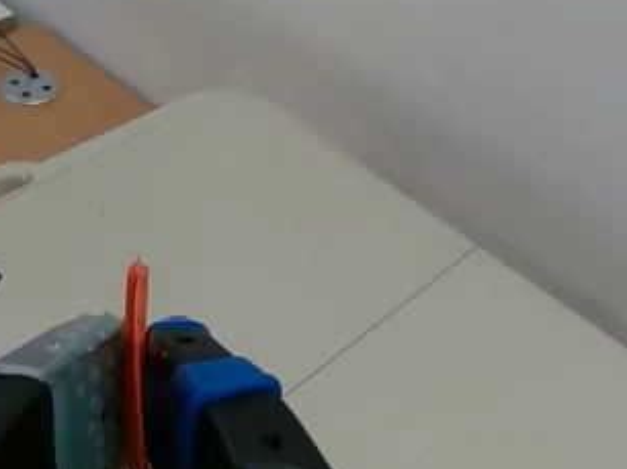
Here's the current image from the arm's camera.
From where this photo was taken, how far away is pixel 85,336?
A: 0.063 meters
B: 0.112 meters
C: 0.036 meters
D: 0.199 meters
B: 0.112 meters
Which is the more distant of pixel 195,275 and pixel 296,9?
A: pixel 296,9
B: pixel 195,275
A: pixel 296,9
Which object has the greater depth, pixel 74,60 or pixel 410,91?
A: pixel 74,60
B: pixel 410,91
A: pixel 74,60
